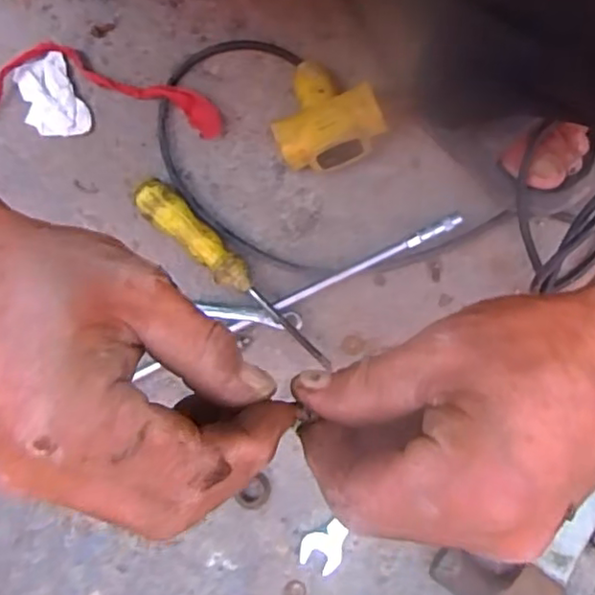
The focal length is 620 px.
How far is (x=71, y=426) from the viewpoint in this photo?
183mm

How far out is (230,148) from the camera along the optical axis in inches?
20.42

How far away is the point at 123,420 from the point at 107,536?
0.32 meters

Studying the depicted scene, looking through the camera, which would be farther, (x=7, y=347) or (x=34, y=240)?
(x=34, y=240)

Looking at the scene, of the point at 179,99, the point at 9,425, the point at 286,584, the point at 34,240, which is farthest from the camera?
the point at 179,99

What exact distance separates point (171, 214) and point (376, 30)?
0.23m

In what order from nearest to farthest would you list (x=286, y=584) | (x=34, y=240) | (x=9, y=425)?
(x=9, y=425) → (x=34, y=240) → (x=286, y=584)

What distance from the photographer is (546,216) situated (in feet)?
1.59

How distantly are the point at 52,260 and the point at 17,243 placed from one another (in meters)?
0.01

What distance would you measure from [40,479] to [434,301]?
0.35 m

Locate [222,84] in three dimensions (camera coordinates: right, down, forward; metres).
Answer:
(-0.064, -0.182, 0.523)

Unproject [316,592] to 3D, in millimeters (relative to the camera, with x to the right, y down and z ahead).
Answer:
(14, 204, 454)

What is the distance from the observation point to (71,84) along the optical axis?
53.1cm

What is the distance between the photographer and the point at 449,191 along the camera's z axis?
0.49 metres

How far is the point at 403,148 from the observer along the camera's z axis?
505 mm

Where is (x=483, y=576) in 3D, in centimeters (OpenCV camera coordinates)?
(12.3, 18.2, 42.1)

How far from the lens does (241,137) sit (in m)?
0.52

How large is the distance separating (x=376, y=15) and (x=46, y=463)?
45.6 cm

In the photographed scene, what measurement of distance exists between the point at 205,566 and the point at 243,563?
27mm

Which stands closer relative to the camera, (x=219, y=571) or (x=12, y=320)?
(x=12, y=320)

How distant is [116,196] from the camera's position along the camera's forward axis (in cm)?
51.5

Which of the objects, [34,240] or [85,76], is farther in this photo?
[85,76]

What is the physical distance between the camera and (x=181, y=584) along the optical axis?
1.523ft
